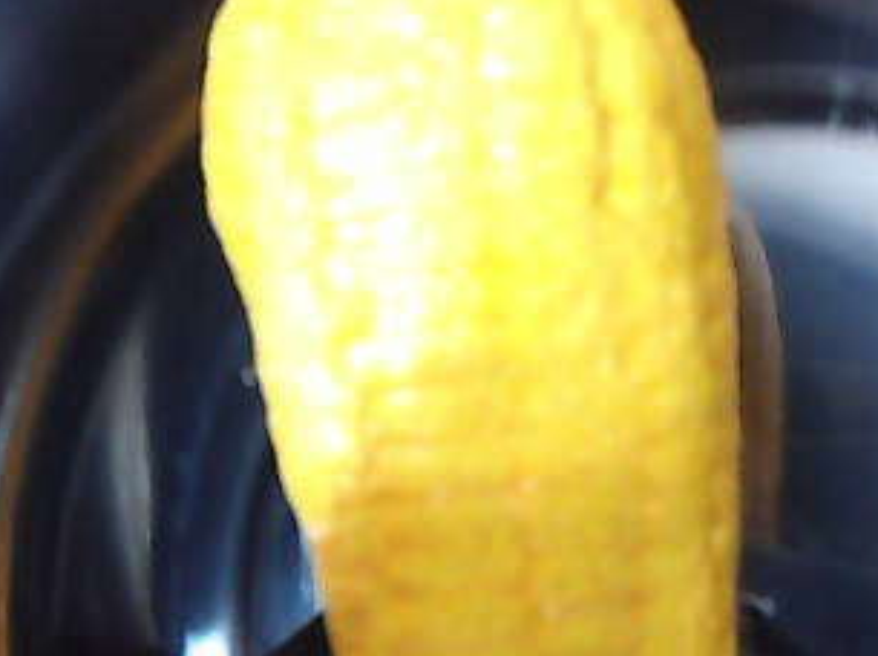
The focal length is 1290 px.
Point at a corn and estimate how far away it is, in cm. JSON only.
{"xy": [482, 470], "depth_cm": 9.4}
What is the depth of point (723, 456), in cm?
10.3
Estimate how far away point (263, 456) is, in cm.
17.8
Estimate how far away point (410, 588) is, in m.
0.097
